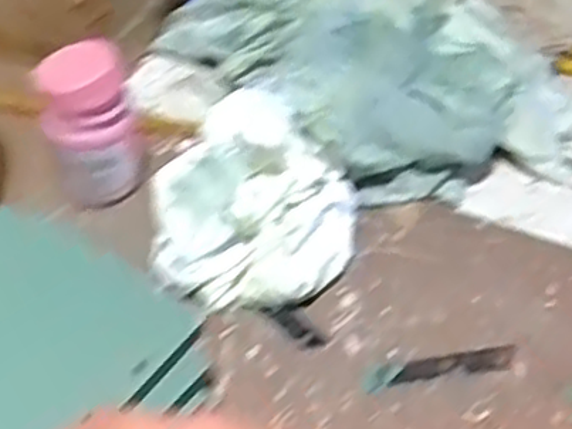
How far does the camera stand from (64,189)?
0.63 metres

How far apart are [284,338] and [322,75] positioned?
0.724 feet

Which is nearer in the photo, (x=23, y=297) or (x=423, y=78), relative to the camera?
(x=23, y=297)

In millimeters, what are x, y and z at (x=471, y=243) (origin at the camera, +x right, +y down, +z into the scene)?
(129, 20, 607)

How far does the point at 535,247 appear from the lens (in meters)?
0.60

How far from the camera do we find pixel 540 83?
70.5cm

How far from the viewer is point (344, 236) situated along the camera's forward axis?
58.2 centimetres

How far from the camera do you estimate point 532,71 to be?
0.71 meters

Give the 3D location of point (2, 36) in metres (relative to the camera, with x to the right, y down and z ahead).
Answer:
(-0.226, -0.143, 0.720)

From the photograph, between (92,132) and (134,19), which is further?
(134,19)

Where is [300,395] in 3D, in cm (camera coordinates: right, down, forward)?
(0.9, 10.7, 52.7)

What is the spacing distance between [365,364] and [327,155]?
13.8cm

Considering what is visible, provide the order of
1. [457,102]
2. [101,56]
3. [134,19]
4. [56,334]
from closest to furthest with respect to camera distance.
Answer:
[56,334], [101,56], [457,102], [134,19]

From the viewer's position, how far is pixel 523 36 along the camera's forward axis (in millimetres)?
806

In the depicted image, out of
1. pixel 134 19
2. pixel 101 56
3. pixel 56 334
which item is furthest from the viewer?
pixel 134 19

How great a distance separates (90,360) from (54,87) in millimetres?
173

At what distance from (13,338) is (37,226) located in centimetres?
6.4

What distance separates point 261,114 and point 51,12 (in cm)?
18.9

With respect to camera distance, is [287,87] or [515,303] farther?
[287,87]

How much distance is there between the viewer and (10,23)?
0.70 metres

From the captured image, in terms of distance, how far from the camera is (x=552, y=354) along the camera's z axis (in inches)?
21.60

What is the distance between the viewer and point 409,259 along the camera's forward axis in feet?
1.97

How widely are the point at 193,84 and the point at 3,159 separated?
185 mm
